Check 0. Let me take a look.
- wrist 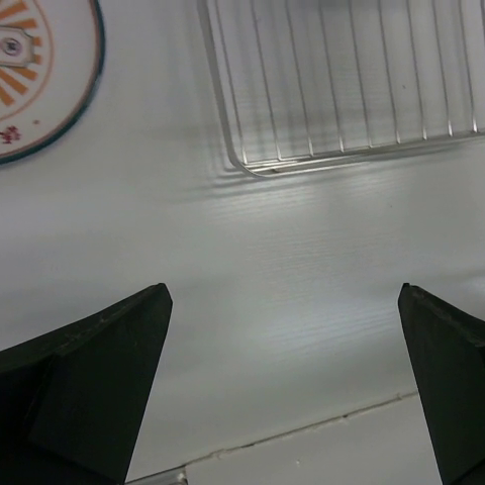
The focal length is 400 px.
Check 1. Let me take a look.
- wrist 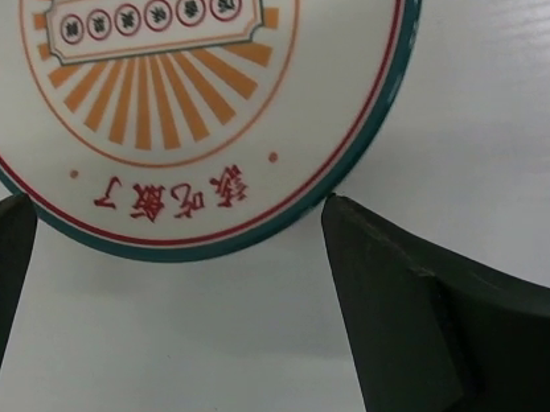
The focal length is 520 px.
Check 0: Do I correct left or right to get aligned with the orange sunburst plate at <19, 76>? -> Left.
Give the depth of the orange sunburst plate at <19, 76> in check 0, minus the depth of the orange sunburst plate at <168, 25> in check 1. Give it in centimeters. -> 9.7cm.
